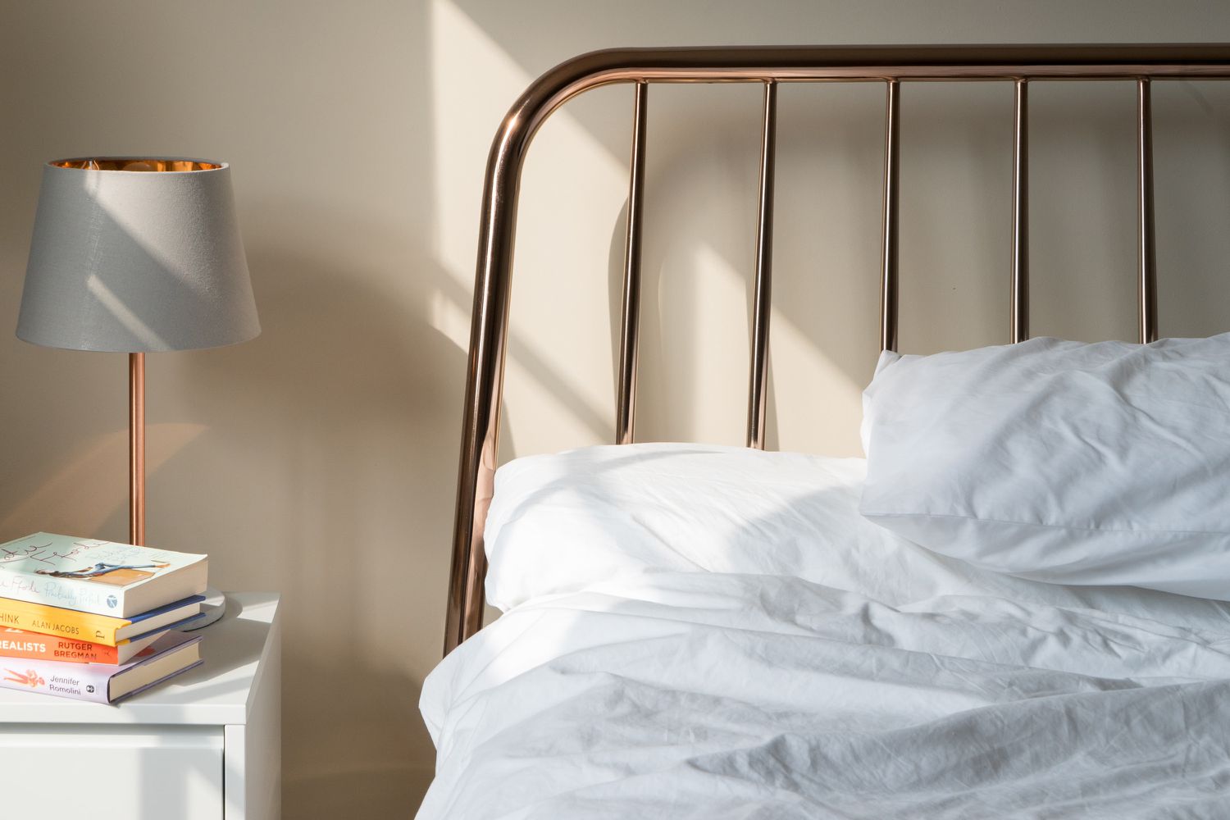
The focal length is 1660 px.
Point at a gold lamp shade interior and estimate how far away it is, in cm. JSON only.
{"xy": [135, 165], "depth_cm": 174.7}
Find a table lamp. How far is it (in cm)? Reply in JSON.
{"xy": [135, 272], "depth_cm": 160.0}
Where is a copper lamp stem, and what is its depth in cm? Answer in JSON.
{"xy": [135, 446], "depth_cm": 172.6}
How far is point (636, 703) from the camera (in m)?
1.275
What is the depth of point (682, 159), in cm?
192.6
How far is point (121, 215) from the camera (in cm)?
159.8
